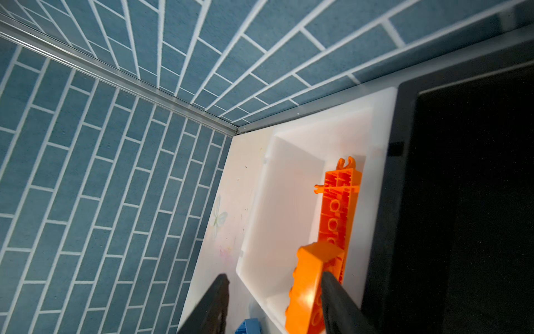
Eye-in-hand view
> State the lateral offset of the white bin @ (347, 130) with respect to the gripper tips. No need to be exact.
6 centimetres right
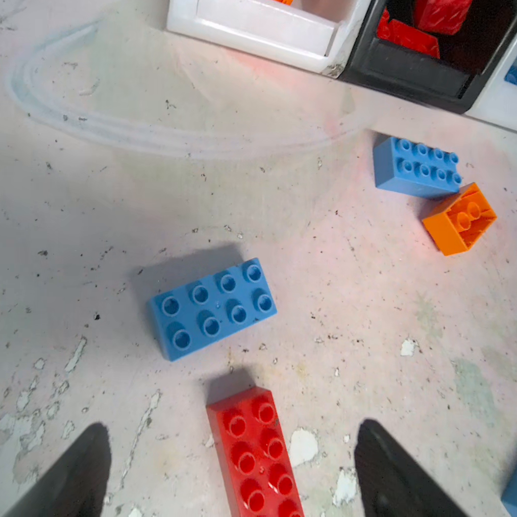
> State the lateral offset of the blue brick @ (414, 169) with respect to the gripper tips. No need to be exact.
13 centimetres right
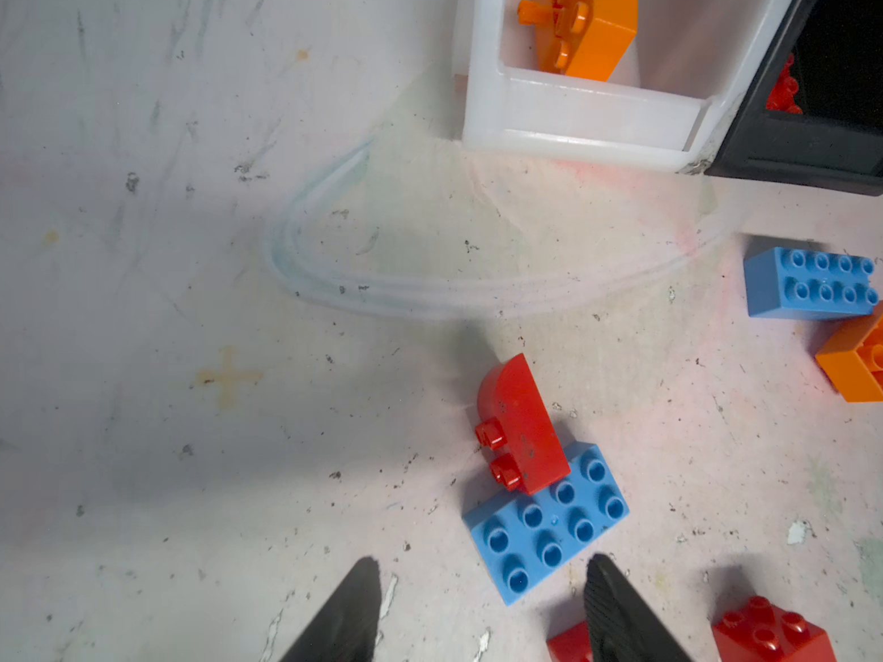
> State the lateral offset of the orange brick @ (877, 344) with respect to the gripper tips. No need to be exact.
22 centimetres right
